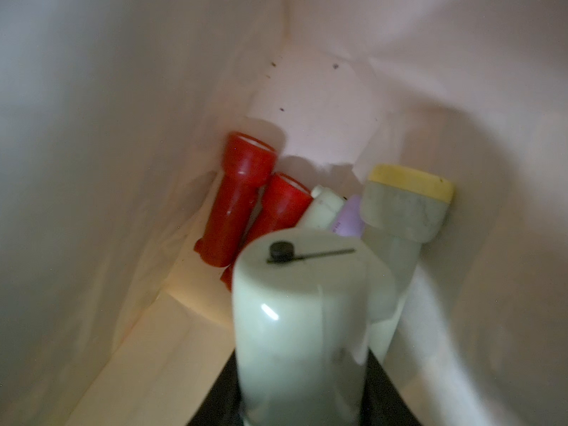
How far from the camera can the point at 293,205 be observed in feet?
0.64

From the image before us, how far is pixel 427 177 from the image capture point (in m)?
0.11

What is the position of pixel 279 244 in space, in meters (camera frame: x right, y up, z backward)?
(-0.001, -0.009, -0.071)

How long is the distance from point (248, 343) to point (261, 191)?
160 mm

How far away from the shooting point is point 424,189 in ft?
0.38

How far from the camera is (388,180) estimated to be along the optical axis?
123 millimetres

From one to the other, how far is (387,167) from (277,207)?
99 millimetres

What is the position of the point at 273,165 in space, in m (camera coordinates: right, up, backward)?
(-0.009, 0.038, -0.208)

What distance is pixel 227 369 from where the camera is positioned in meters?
0.08

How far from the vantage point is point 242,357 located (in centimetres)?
6.9

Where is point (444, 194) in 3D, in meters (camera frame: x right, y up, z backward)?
(0.079, 0.008, -0.114)

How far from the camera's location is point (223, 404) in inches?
2.62

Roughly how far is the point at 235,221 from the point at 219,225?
1.4 cm

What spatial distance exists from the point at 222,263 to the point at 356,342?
6.84 inches

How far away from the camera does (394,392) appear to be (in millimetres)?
66

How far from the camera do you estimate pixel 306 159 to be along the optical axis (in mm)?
219
